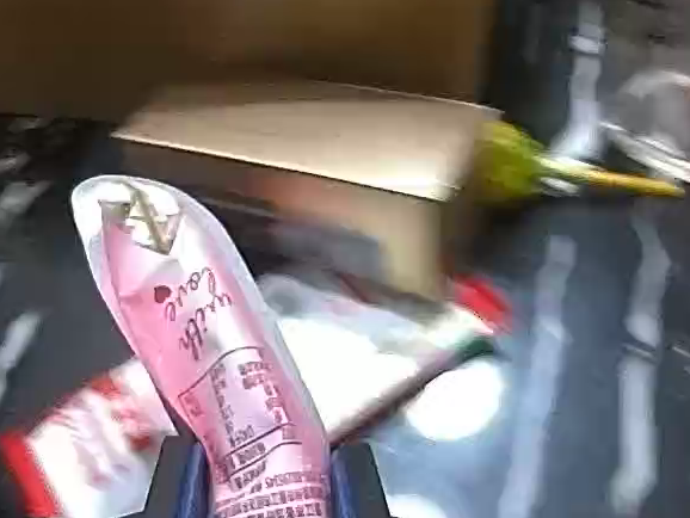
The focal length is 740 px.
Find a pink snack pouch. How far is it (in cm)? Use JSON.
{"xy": [173, 278], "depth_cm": 13.4}
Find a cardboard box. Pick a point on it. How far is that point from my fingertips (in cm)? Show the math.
Where the fingertips would meet: pixel (274, 469), depth ≈ 12.9 cm
Cardboard box: pixel (358, 182), depth ≈ 18.5 cm
Ahead = object depth - fingertip depth = 18.5 - 12.9 = 5.6 cm
Right of the fingertips ≈ 2.2 cm
Down from the fingertips ≈ -5.8 cm
Total distance = √(ahead² + right² + down²) = √(5.6² + 2.2² + (-5.8)²) = 8.4 cm
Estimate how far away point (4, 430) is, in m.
0.207
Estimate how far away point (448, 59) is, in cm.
21.5
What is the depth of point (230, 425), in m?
0.120
